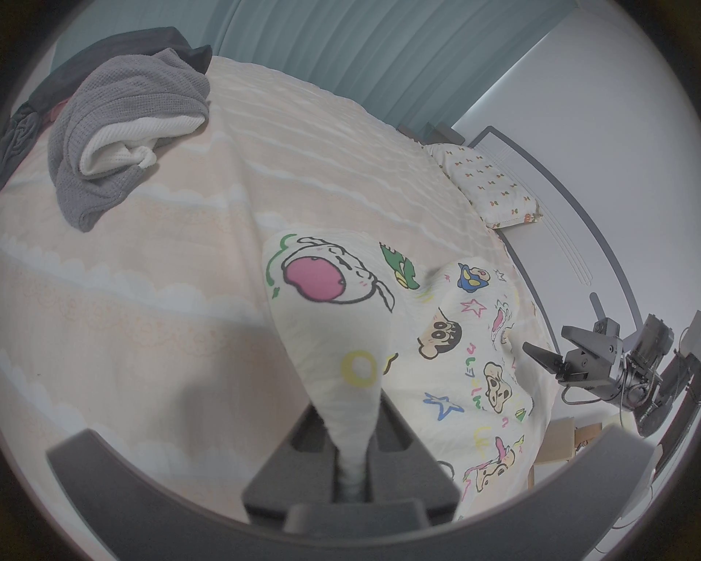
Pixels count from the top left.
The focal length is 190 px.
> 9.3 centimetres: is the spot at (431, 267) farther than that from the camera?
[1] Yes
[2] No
1
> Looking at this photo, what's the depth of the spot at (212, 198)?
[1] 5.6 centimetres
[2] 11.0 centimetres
2
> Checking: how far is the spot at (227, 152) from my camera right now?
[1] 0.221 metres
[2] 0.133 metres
2
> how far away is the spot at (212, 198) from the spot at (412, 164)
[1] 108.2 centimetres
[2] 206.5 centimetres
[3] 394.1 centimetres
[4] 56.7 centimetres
4
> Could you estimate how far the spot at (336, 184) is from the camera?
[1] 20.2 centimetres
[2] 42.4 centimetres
1
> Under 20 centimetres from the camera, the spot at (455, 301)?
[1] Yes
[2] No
1
